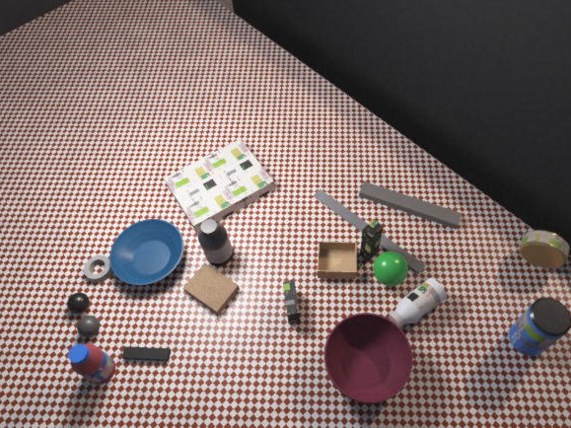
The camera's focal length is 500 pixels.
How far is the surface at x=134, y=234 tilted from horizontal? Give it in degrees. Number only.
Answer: 44
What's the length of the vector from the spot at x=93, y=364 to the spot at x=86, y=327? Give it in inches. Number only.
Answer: 4.0
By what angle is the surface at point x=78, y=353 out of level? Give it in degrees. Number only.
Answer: 1
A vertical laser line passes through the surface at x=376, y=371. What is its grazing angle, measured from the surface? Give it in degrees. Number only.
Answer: 90
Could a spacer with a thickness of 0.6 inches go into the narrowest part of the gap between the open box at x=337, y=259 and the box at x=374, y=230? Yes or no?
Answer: no
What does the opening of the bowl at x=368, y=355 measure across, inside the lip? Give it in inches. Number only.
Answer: 5.7
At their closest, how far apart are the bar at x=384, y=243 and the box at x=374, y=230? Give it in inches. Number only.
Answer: 0.5
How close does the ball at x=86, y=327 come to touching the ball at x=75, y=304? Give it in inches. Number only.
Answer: 0.6
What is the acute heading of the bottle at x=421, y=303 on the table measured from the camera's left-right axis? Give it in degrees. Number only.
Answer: 35
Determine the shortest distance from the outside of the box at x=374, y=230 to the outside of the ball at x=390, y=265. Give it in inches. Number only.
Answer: 0.6
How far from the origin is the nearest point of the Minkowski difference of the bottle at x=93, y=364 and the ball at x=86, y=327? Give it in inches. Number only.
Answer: 1.5
